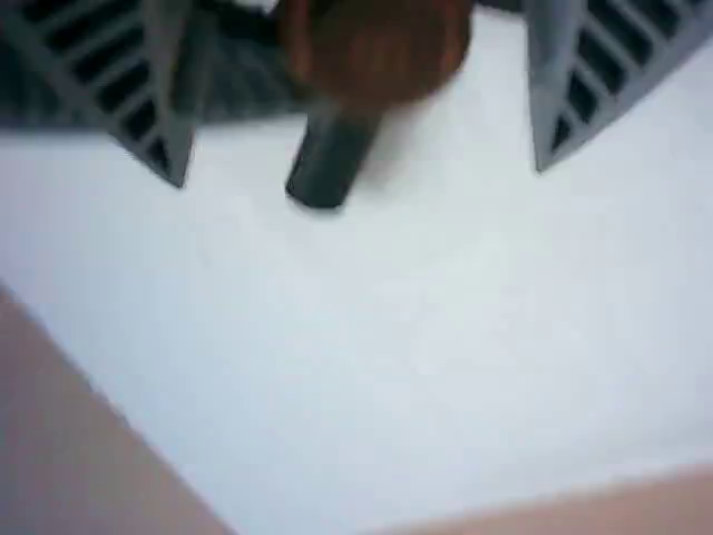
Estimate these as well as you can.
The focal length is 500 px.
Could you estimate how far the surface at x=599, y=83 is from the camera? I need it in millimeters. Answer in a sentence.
The estimated depth of the surface at x=599, y=83 from the camera is 105 mm.

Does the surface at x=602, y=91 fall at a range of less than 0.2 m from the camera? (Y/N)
Y

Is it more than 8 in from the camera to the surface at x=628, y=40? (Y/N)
N

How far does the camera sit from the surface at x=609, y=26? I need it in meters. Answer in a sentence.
The surface at x=609, y=26 has a depth from the camera of 0.098 m.

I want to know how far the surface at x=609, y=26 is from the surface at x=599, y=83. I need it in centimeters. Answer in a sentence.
The direct distance between the surface at x=609, y=26 and the surface at x=599, y=83 works out to 1.2 cm.

